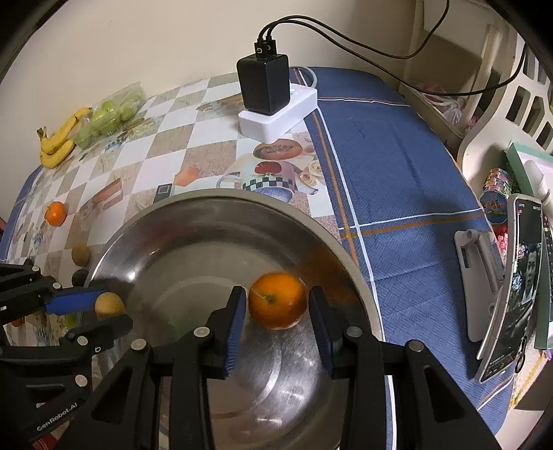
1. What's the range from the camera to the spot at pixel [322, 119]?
0.243 m
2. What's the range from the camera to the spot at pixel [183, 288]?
0.157 m
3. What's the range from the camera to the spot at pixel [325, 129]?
0.232 m
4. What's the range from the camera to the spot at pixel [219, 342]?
0.075 m
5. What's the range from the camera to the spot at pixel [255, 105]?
0.198 m
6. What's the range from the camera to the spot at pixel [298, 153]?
0.214 m
